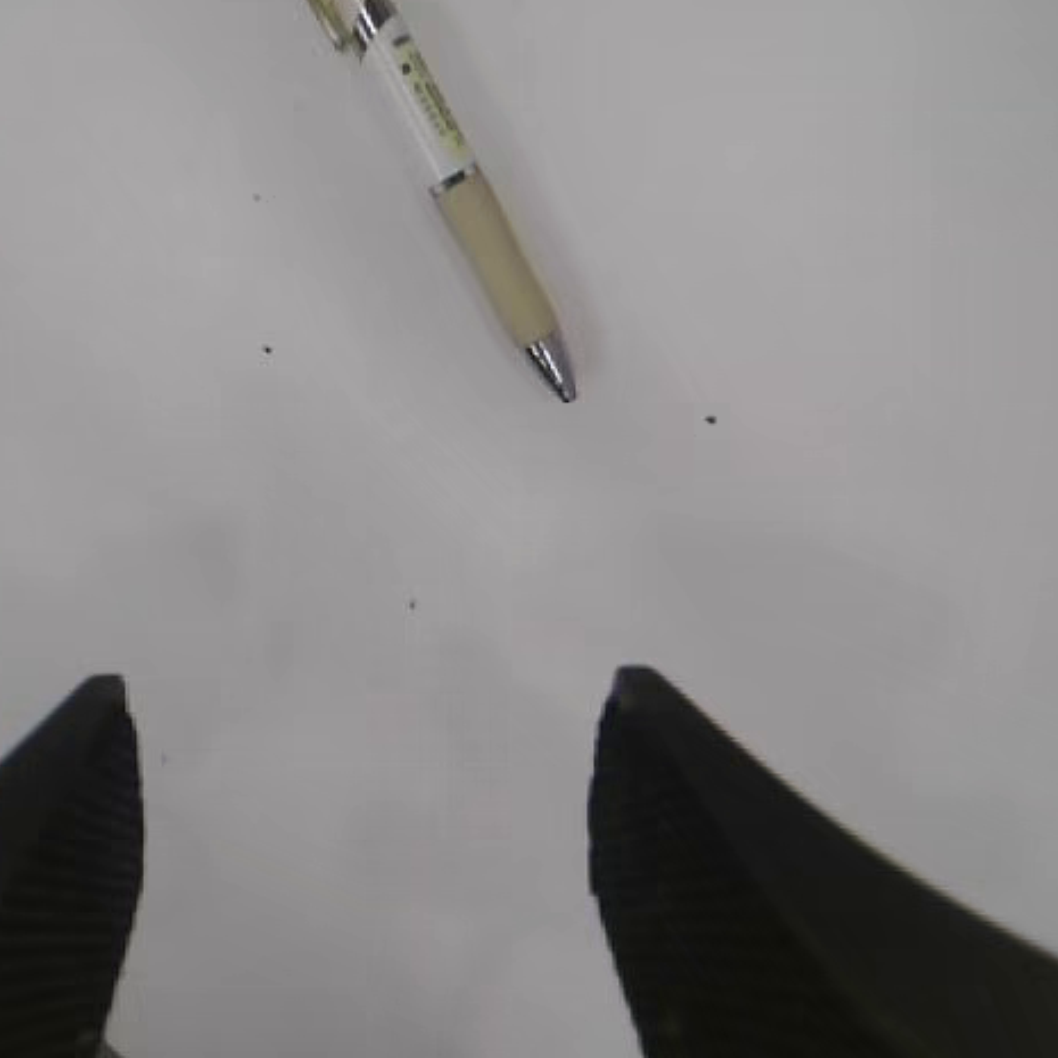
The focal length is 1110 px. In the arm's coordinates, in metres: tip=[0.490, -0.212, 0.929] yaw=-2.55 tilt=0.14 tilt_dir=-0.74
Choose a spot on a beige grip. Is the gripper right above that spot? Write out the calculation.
Beige grip: pixel (469, 226)
Spot straight below the gripper: (369, 410)
Gap right in the image ≈ 0.021 m
Gap up in the image ≈ 0.042 m
Image right, in the arm's axes = (cos(yaw), sin(yaw)) = (cos(-2.55), sin(-2.55)) = (-0.830, -0.558)
Image up, in the arm's axes = (-sin(yaw), cos(yaw)) = (0.558, -0.830)
Move = gap right · image right + gap up · image up = 0.021 · (-0.830, -0.558) + 0.042 · (0.558, -0.830) = (0.006, -0.047) m
New position = tip + move = (0.490, -0.212) + (0.006, -0.047) = (0.496, -0.259) m
Distance to move = √(0.006² + (-0.047)²) = 0.047 m
Lined up (within 0.02 m)? 0.047 ≥ 0.02, so no
